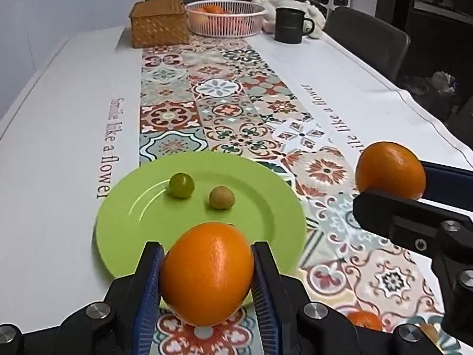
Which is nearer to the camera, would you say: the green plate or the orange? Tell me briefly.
Of the green plate and the orange, the camera is closer to the orange.
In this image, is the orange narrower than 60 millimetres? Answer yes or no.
Yes
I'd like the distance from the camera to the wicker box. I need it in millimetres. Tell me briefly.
The wicker box lies at roughly 788 millimetres from the camera.
